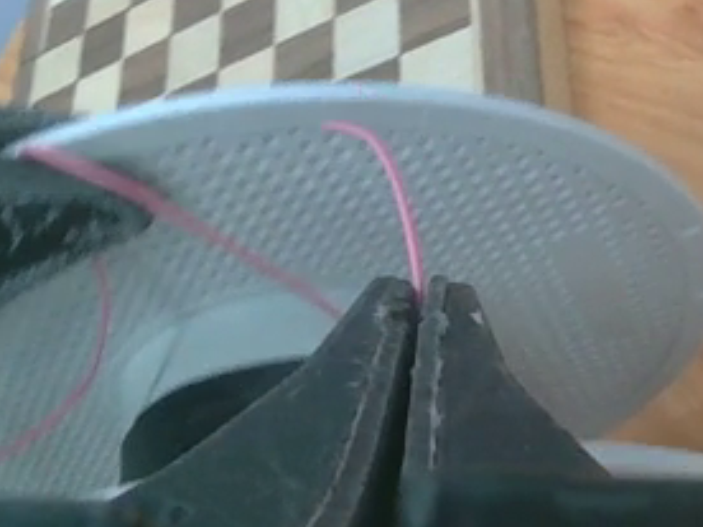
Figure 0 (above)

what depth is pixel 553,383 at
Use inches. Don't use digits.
Nine inches
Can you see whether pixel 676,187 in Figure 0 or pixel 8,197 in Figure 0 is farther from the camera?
Pixel 676,187 in Figure 0
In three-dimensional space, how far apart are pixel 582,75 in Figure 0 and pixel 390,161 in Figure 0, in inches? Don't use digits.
Eight inches
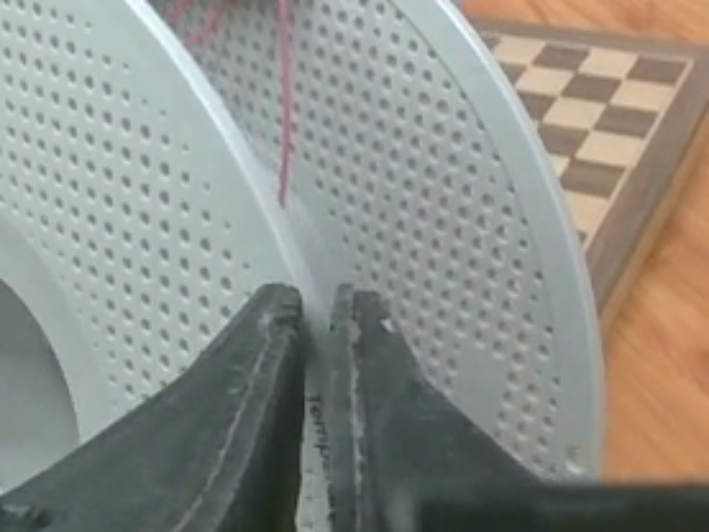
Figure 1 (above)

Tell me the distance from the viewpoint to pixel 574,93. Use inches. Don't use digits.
Twenty-six inches
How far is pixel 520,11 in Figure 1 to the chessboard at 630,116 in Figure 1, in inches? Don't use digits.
Eight inches
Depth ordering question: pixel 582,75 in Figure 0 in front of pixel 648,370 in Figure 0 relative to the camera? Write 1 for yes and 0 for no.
0
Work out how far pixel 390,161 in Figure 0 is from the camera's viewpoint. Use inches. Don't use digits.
Seven inches
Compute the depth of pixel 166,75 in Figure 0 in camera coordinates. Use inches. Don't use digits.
Nineteen inches
